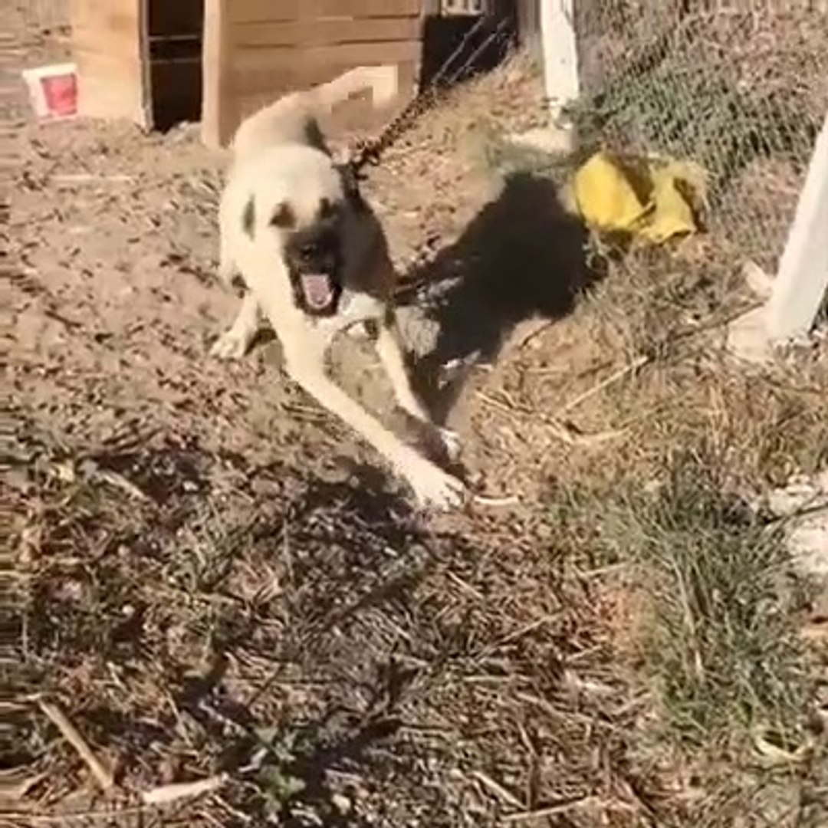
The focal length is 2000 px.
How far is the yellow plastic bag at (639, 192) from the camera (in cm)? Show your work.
Endpoints: (572, 175), (703, 203)
Physical span ≈ 33.7 cm
Span in pixels = √((703 - 572)² + (203 - 175)²) = 134 px
Distance = focal length · physical span / span in pixels = 2000 · 33.7 / 134 = 503.0 cm
